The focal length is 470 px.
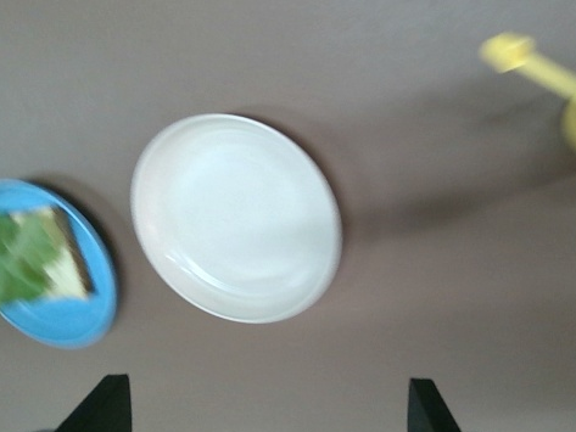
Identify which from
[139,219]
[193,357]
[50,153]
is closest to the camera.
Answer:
[139,219]

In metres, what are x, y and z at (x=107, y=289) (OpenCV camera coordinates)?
(-0.193, 0.078, 0.510)

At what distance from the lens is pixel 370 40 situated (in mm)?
353

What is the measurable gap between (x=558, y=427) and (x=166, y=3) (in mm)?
508

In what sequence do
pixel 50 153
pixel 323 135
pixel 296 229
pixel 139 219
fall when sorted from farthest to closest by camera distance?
pixel 50 153
pixel 139 219
pixel 296 229
pixel 323 135

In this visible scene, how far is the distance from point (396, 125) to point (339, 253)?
12.5 centimetres

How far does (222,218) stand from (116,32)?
0.190 m

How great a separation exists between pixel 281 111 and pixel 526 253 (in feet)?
0.756

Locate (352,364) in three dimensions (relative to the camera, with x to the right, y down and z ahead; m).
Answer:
(0.064, 0.147, 0.463)

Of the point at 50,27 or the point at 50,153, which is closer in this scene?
the point at 50,27

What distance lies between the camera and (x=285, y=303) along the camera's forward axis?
0.443 metres

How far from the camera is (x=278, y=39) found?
1.231 feet

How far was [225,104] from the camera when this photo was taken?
0.409 metres

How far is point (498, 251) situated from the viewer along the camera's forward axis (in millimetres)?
376

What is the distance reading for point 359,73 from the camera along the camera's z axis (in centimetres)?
36.4

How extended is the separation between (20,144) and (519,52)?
0.493m

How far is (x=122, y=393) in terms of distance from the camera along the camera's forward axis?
14.6 centimetres

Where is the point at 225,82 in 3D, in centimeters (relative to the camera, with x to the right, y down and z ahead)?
(-5.3, -11.4, 40.2)

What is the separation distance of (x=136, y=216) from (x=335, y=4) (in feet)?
0.866

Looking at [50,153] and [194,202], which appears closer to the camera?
[194,202]

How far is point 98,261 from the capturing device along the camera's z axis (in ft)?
1.677

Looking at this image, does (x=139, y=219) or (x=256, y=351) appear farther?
(x=256, y=351)

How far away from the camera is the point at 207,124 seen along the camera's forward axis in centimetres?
40.8
